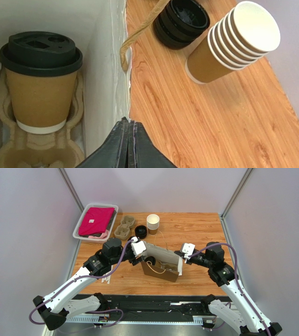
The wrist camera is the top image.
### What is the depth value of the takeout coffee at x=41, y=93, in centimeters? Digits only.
30.5

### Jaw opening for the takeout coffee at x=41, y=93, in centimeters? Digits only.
7.1

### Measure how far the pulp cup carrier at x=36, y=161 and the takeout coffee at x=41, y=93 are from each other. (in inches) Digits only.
3.6

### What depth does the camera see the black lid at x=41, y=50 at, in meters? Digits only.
0.285

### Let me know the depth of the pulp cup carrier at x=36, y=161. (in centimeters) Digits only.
34.6

